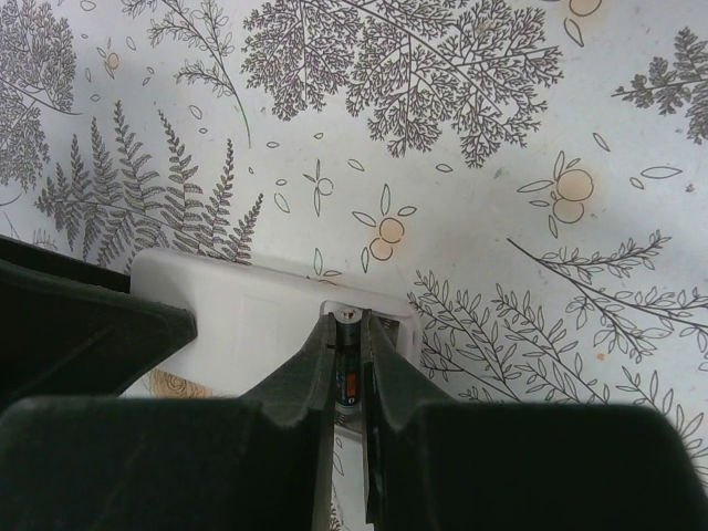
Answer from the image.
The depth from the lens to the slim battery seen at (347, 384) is 6 in.
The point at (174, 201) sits 8 in from the camera.
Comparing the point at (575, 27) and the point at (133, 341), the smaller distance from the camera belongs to the point at (575, 27).
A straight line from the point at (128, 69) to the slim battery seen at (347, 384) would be 7 in long.
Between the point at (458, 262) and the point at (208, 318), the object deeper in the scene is the point at (208, 318).
